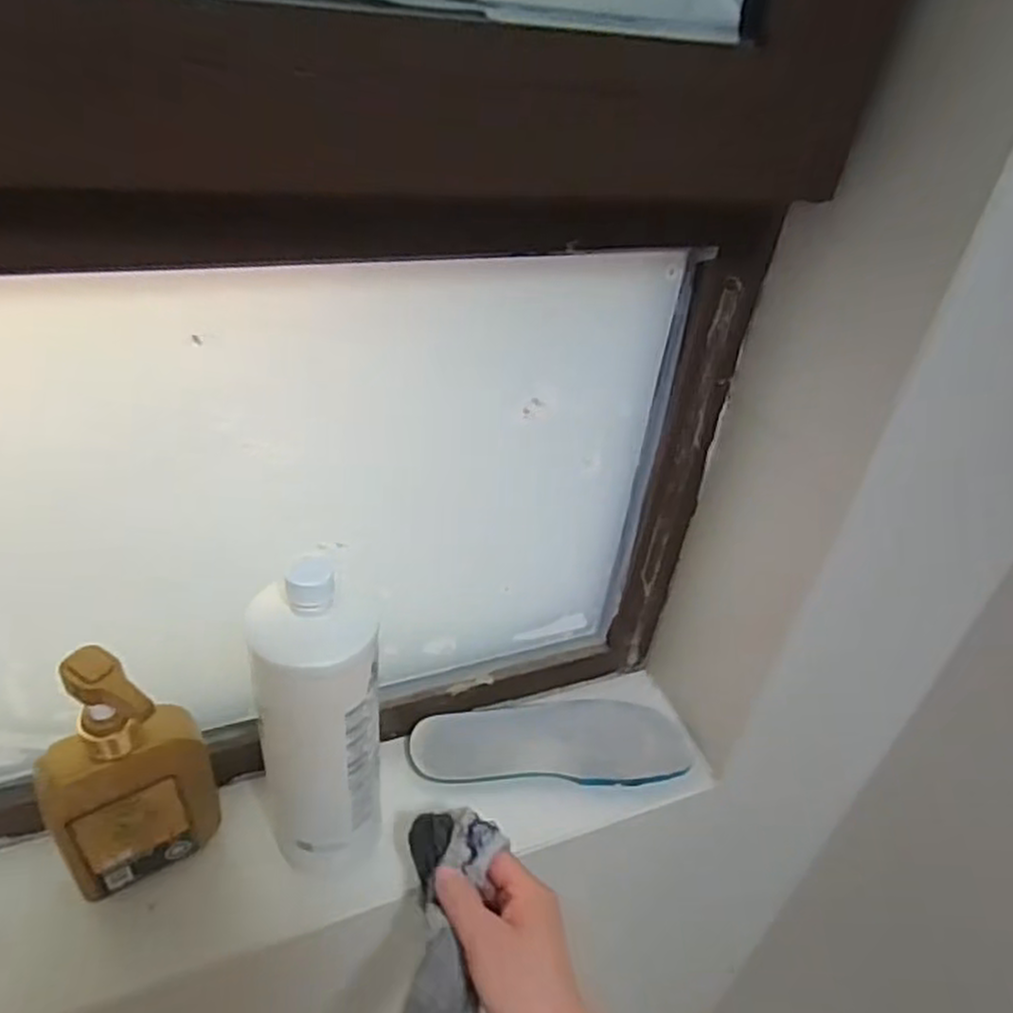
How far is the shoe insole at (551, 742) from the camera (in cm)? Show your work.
Edges: (407, 744), (690, 744)
Physical span ≈ 24.0 cm
Span in pixels = 690 − 407 = 283 px
Focal length ≈ 740 px
Distance = focal length × physical span ÷ span in pixels = 740 × 24.0 ÷ 283 = 62.8 cm
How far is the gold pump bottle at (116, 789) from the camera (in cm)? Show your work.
Edges: (67, 655), (169, 865)
Physical span ≈ 14.0 cm
Span in pixels = √((169 − 67)² + (865 − 655)²) = 233 px
Distance = focal length × physical span ÷ span in pixels = 740 × 14.0 ÷ 233 = 44.5 cm
